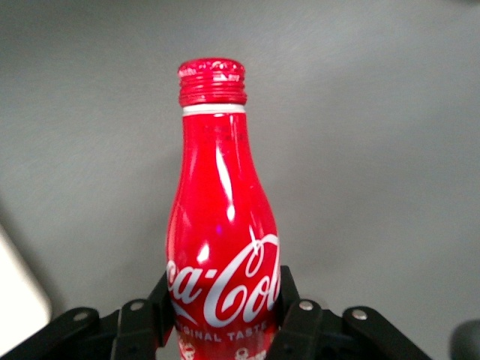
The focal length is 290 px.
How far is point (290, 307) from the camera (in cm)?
10.6
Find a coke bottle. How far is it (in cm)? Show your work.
Position in the image: (222, 240)
Opposite edges: (172, 208), (270, 208)
Span in pixels = 270 - 172 = 98 px
Real span ≈ 4.1 cm
Distance from the camera = focal length × real span / span in pixels = 290 × 4.1 / 98 = 12.1 cm
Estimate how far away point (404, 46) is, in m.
0.288
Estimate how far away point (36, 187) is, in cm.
26.8
